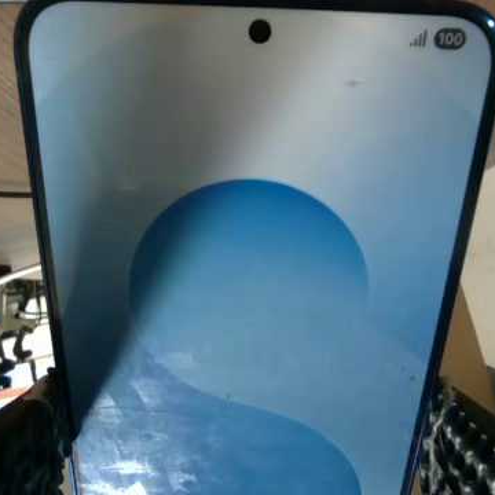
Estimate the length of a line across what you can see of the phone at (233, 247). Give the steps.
True span ≈ 7.5 cm
Endpoints: (40, 247), (464, 247)
Span in pixels = 464 - 40 = 424 px
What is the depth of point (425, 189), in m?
0.07
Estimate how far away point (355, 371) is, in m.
0.09
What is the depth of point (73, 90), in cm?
7.0
